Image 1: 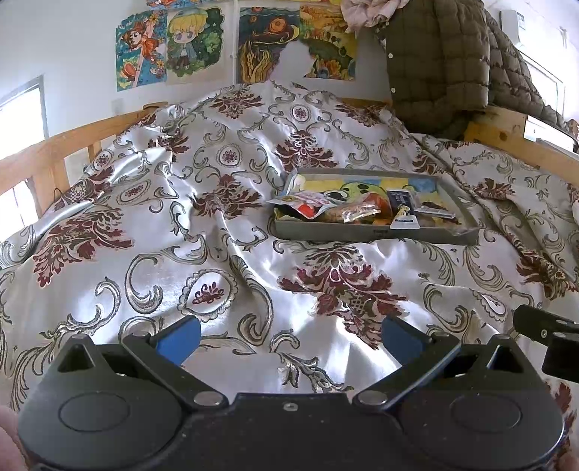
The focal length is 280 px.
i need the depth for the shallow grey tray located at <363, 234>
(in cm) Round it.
Roughly 42 centimetres.
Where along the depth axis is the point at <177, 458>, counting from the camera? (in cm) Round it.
Roughly 4 centimetres.
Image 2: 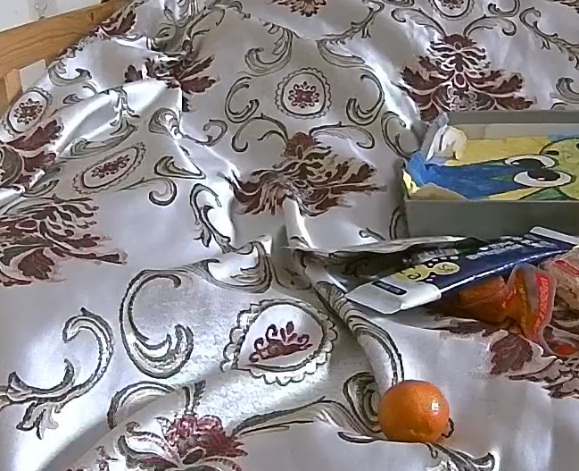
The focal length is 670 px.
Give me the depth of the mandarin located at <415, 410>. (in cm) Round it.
Estimated at 30 centimetres.
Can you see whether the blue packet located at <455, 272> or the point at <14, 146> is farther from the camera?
The point at <14, 146> sits farther back.
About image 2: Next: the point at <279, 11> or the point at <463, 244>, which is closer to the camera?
The point at <463, 244> is the nearer one.
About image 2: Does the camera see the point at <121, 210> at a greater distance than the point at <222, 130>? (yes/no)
No
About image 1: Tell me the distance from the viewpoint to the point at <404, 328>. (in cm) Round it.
Close to 11 centimetres.
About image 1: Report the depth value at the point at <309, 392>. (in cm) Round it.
About 20 centimetres from the camera.
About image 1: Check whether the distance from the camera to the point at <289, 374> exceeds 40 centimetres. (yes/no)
No
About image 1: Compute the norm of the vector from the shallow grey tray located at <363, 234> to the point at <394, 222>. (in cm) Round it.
5 centimetres or so.
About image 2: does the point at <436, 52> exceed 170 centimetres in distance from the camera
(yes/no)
No
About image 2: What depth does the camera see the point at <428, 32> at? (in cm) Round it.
The point at <428, 32> sits about 80 centimetres away.
